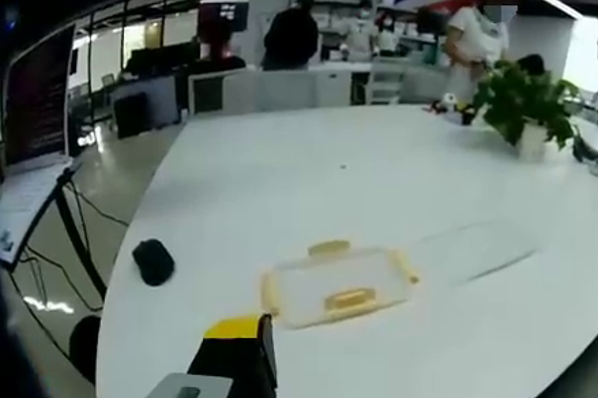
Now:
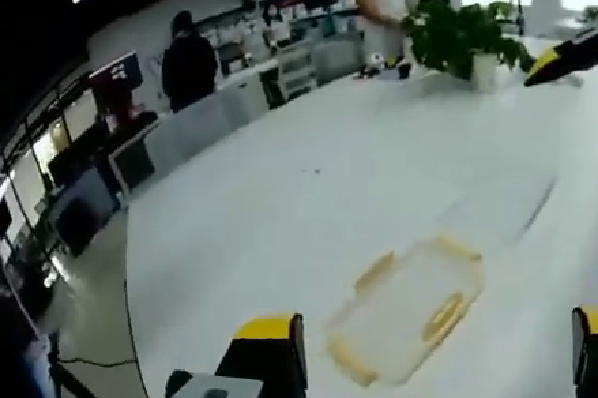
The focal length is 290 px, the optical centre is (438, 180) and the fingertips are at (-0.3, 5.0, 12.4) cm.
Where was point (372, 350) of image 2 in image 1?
[287, 297]
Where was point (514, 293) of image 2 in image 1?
[426, 318]
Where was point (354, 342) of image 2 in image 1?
[280, 285]
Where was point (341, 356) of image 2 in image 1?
[267, 289]
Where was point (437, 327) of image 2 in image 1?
[341, 305]
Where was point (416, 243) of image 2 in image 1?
[377, 247]
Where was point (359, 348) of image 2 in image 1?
[279, 290]
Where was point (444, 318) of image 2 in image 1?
[350, 301]
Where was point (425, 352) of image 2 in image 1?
[327, 318]
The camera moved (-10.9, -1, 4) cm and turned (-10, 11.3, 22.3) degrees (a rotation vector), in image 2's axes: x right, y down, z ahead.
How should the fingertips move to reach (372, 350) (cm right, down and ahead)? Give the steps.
Match in image 1: (287, 297)
Lens distortion: too large to triangulate
Estimated depth ~ 25.2 cm
Right of the camera ~ -6.7 cm
Down from the camera ~ 17.3 cm
Offset = (right, down, depth) - fingertips = (-6.7, 17.3, 25.2) - (-0.3, 5.0, 12.4) = (-6.4, 12.3, 12.8) cm
Between the fingers? no
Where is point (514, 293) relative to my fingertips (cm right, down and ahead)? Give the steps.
Match in image 1: (426, 318)
Lens distortion: small
Corrected for the turn = (426, 318) rotated by (10, -11.3, -22.3) degrees = (413, 268)
Parallax in x = 413 - 514 = -101 px
Pixels from centre = 413 - 438 = -25 px
Depth = (focal length * move right - pixels from centre * move ahead) / parallax = (290 * (-10.9) - (-25) * 4) / (-101) = (-3161 - (-100)) / (-101) = -3061 / (-101) = 30.3 cm
Right of the camera ~ 8.6 cm
Down from the camera ~ 12.8 cm
Offset = (right, down, depth) - fingertips = (8.6, 12.8, 30.3) - (-0.3, 5.0, 12.4) = (8.9, 7.8, 17.9) cm
Between the fingers? no
